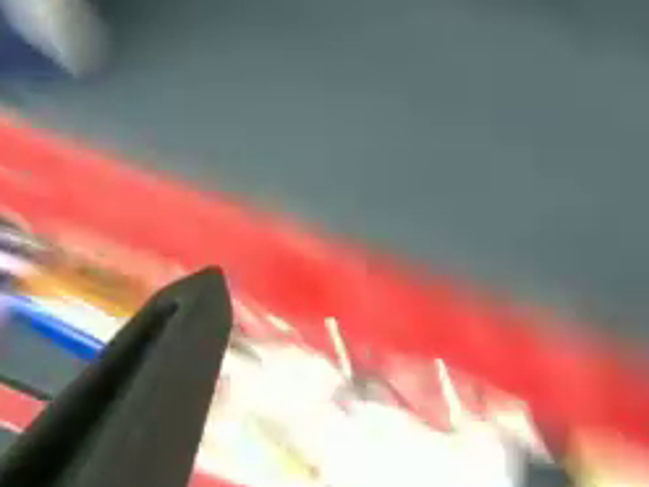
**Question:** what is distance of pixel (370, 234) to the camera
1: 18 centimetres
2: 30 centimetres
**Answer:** 2

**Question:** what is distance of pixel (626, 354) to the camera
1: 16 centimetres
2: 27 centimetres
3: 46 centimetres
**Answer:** 2

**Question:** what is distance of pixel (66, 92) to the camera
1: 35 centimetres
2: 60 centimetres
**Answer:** 1

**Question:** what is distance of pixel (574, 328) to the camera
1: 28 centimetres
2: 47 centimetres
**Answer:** 1

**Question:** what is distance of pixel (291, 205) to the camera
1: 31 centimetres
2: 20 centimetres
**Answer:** 1

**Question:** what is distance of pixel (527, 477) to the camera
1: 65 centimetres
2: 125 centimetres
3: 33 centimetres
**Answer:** 1

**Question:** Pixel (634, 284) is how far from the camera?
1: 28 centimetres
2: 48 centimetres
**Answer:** 1

